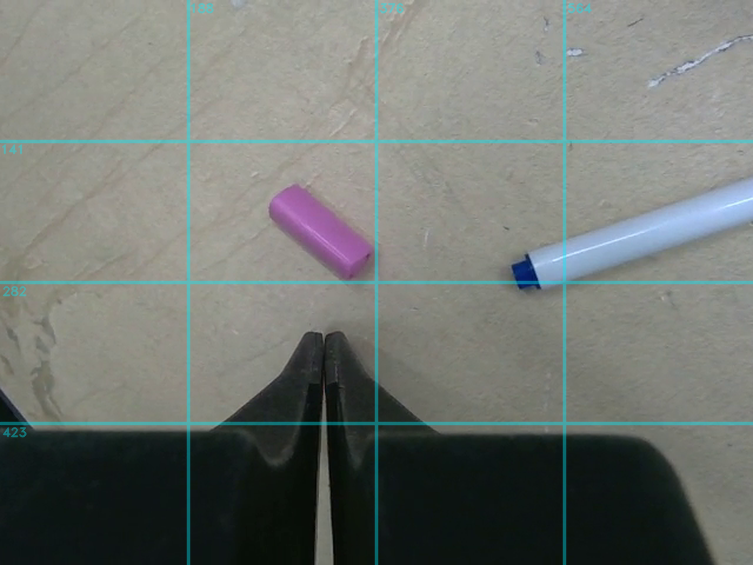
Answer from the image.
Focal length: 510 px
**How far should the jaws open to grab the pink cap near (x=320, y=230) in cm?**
1.4 cm

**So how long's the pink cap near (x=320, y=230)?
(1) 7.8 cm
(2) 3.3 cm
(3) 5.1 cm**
(2)

